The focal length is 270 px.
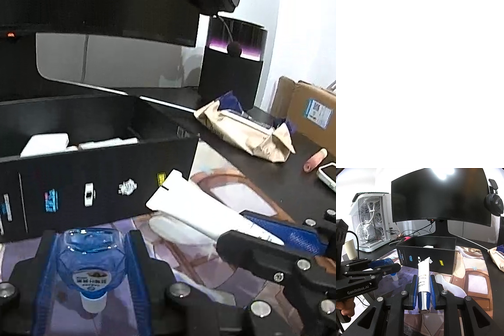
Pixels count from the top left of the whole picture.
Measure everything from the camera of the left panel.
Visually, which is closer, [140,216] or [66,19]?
[140,216]

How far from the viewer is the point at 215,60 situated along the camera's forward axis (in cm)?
54.0

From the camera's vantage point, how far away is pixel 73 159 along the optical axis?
168mm

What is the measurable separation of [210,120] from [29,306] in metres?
0.396

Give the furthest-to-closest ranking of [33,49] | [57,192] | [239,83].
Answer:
[239,83], [33,49], [57,192]

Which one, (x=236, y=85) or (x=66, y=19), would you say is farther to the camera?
(x=236, y=85)

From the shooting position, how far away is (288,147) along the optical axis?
0.389m

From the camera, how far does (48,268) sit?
0.283 ft

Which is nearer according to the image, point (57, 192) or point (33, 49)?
point (57, 192)

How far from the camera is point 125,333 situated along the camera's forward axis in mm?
140

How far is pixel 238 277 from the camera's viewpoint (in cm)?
19.7

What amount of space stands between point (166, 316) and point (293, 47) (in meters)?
0.771

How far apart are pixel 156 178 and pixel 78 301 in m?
0.113

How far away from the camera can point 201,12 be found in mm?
434

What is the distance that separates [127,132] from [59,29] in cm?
17.9

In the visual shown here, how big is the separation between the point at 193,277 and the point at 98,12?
35.4cm

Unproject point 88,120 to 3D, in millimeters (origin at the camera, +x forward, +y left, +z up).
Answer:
(282, 85, 52)

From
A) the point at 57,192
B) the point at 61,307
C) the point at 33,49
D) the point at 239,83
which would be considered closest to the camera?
the point at 61,307

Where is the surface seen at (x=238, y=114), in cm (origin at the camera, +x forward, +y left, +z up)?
(47.0, -12.9, 9.2)

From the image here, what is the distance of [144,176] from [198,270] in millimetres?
85

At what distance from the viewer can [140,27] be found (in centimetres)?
38.1

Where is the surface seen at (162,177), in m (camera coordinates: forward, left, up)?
(0.224, 0.005, -0.008)

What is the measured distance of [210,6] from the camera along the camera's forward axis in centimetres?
39.7
